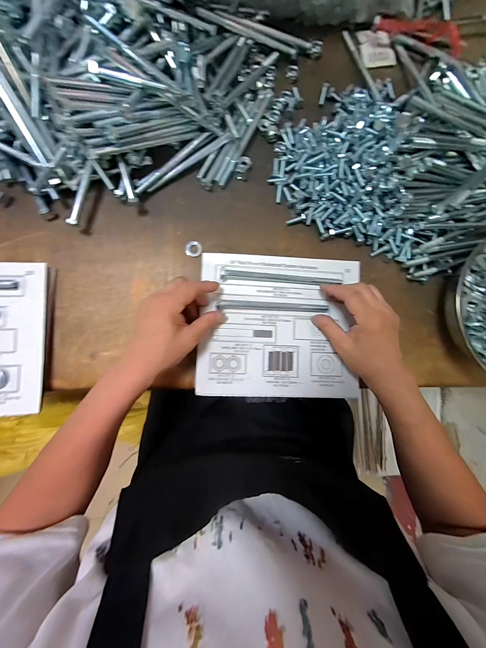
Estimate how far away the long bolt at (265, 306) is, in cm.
32.7
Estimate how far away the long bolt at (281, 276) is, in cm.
33.0
